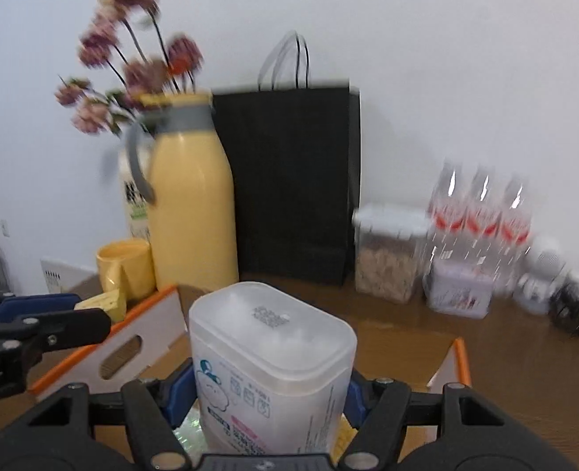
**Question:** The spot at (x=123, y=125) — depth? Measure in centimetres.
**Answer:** 55.1 centimetres

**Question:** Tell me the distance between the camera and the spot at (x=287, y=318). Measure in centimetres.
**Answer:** 10.9 centimetres

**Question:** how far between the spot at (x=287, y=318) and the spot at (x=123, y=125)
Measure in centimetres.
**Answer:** 59.6 centimetres

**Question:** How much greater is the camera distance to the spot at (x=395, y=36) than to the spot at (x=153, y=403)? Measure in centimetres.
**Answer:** 41.5 centimetres

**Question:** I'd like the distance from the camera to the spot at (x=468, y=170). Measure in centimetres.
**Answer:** 51.1 centimetres

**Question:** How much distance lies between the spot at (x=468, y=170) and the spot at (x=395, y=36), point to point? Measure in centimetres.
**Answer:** 26.9 centimetres

